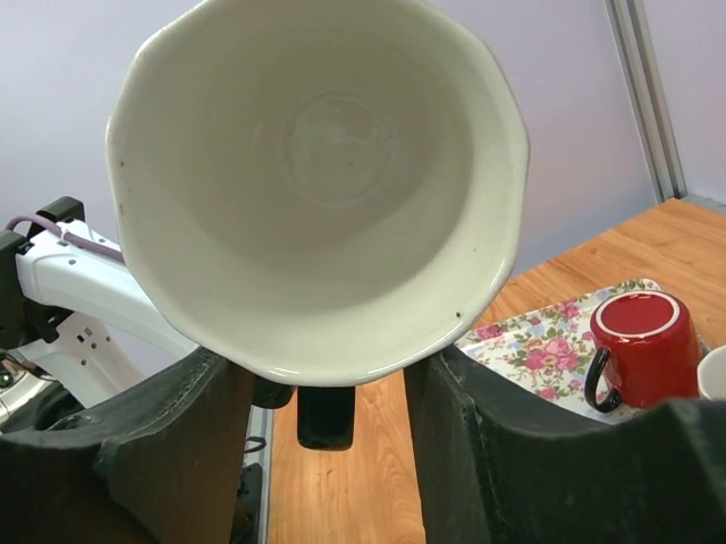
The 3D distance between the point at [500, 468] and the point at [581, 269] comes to 733 mm.
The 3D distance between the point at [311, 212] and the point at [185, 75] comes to 49 mm.
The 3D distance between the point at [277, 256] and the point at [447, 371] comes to 54 mm.
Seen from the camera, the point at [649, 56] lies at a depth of 710 mm.
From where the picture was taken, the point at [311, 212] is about 132 mm away.
